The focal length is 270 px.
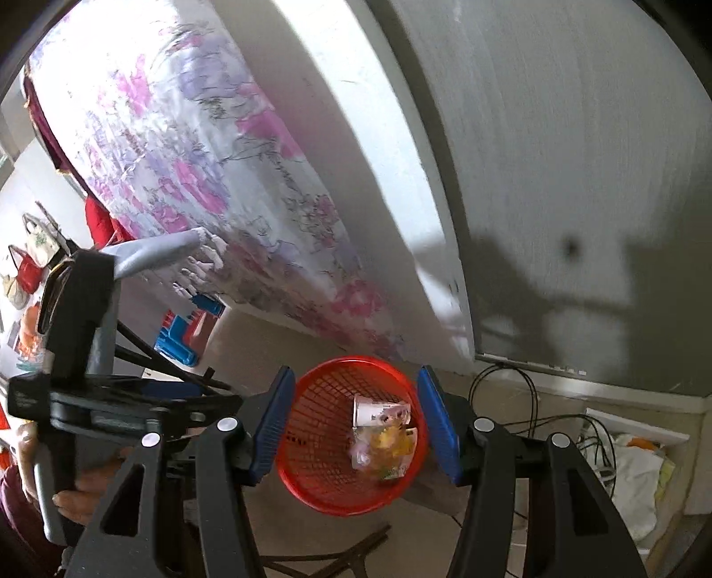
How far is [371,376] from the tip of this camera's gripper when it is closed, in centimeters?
26.2

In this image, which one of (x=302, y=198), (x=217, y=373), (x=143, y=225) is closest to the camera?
(x=302, y=198)

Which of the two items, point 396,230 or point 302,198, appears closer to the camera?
point 302,198

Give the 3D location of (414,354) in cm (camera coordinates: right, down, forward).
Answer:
(14.6, 13.8, 69.2)

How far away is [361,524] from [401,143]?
0.811 metres

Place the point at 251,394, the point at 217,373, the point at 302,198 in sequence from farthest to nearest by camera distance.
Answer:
the point at 217,373, the point at 251,394, the point at 302,198

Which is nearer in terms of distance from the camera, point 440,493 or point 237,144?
point 237,144

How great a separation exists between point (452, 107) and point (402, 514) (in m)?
0.791

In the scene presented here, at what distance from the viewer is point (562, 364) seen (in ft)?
1.536

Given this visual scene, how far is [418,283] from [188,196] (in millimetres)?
374

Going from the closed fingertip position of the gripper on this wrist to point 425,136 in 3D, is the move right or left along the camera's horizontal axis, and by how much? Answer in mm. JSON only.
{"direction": "right", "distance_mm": 63}

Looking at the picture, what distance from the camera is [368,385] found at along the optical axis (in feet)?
1.338

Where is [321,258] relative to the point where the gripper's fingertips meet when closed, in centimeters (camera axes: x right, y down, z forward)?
(-4.0, -8.2, 15.8)

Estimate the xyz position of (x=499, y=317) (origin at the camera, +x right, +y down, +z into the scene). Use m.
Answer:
(0.255, 0.029, 0.452)

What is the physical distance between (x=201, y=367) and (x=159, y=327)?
0.320 m

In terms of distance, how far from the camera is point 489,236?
314mm

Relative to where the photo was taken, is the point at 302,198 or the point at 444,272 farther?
the point at 444,272

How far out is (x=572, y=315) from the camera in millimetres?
341

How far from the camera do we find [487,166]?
0.236 m

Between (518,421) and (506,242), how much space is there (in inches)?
18.77

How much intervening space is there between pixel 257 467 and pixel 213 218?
352 millimetres

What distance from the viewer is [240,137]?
17.7 centimetres

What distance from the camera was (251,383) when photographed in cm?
100.5

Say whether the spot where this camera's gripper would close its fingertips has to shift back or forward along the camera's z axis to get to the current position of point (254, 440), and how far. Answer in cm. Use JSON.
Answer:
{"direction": "back", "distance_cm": 5.9}

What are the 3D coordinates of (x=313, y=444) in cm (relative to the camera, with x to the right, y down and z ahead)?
(-6.9, 21.7, 37.1)

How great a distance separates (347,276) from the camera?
31.8 centimetres

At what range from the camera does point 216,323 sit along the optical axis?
135.0 cm
